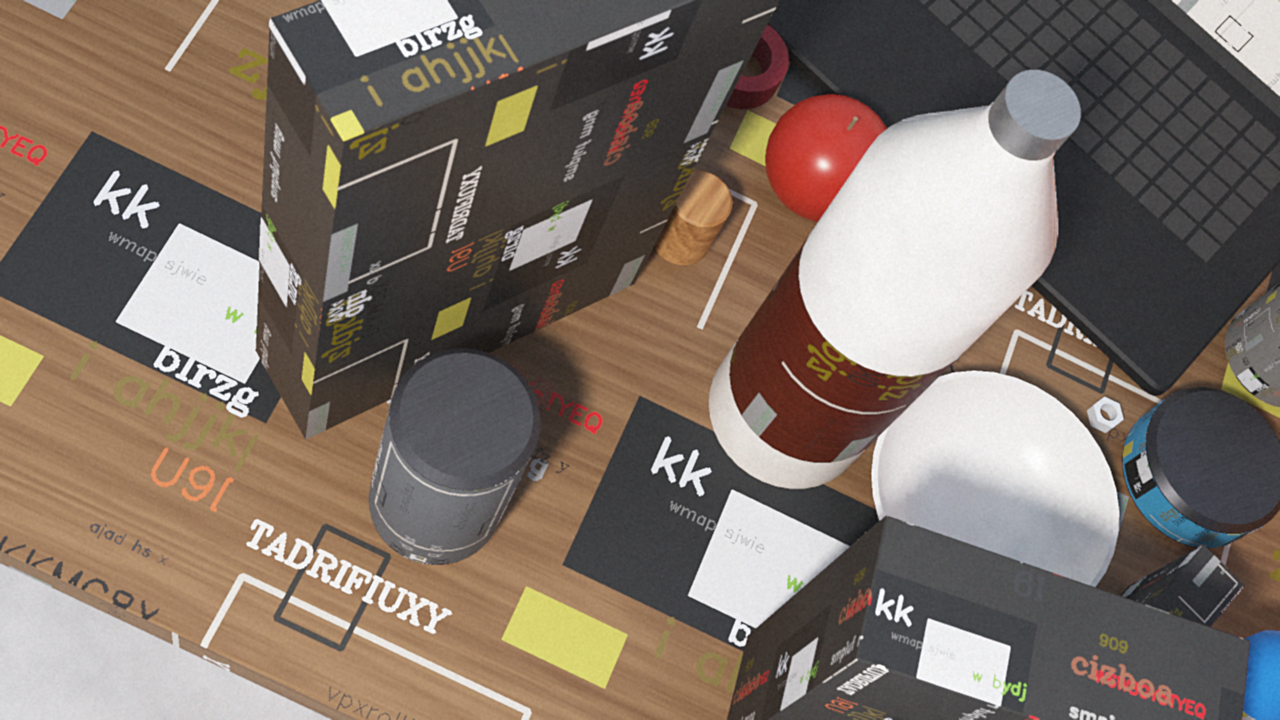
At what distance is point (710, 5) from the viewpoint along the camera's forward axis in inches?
24.92

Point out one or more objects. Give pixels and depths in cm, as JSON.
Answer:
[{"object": "cylinder", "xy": [695, 219], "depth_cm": 87.0}, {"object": "nut", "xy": [1112, 413], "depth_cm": 93.3}]

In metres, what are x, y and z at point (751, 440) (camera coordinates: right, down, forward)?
(0.057, 0.041, 0.845)

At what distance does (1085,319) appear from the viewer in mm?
945

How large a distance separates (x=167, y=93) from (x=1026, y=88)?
479mm

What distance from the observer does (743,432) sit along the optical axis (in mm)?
846

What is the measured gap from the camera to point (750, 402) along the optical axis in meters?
0.82

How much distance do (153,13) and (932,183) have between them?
0.47m

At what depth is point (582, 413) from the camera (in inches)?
34.01

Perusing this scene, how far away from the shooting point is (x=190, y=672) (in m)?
1.51

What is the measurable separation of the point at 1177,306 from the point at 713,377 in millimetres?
285

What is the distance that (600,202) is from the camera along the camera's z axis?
75.8 cm

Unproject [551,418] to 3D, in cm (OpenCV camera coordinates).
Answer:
(-4.6, 3.0, 85.9)

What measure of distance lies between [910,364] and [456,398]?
0.20 meters

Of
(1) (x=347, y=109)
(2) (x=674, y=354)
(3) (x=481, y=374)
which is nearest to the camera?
(1) (x=347, y=109)

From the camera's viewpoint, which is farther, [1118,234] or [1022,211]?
[1118,234]

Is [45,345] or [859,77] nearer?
[45,345]

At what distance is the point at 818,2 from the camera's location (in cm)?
99.1
